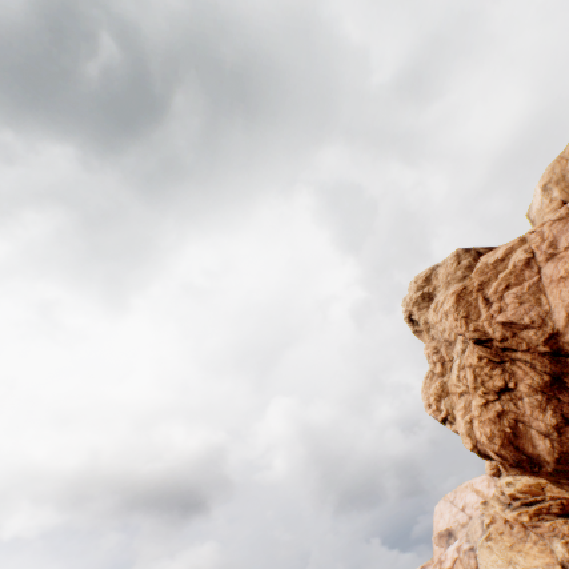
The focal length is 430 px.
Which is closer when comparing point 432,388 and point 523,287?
point 523,287

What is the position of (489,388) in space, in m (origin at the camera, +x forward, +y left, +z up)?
(21.66, -11.39, -5.72)

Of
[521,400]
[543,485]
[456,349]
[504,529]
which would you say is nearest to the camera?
[521,400]

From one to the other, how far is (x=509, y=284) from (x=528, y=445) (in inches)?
333

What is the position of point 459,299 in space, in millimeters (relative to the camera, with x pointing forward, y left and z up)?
(23233, -10136, -947)

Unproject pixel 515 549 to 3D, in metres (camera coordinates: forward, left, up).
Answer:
(60.18, -37.25, -42.20)

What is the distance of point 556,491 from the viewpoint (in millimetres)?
50576

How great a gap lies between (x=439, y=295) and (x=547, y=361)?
1636 cm

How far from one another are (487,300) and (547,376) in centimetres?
486

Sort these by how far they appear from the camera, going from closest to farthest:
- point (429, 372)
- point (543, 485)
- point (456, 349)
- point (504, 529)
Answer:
1. point (456, 349)
2. point (429, 372)
3. point (543, 485)
4. point (504, 529)

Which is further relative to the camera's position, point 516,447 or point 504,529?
point 504,529

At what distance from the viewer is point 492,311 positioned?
21651 mm

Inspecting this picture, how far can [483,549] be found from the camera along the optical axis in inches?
2606

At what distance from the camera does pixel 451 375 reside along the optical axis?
86.7 feet

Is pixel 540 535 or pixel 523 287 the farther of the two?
pixel 540 535

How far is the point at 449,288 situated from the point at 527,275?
44.2ft

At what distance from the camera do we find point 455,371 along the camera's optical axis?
25.4 metres

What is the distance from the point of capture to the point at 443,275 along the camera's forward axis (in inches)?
1434

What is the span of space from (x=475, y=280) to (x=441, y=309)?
21.8 ft

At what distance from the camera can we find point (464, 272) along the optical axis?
34593mm

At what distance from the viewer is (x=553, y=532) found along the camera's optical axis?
52.2 m

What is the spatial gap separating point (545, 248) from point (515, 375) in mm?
6707

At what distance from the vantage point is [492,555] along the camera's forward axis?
210ft
